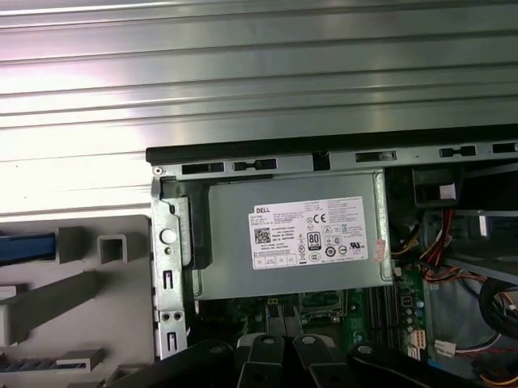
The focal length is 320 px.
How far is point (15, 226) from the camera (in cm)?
36.6
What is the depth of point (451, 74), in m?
0.382
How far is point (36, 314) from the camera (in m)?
0.257
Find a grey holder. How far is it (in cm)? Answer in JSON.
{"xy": [90, 283], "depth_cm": 35.1}
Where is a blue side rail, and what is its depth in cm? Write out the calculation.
Location: (26, 246)
Edge pixels: (27, 236), (28, 261)
Span in pixels = √((28 − 27)² + (261 − 236)²) = 25 px
True span ≈ 2.3 cm
Depth = focal length × true span ÷ span in pixels = 320 × 2.3 ÷ 25 = 29.4 cm
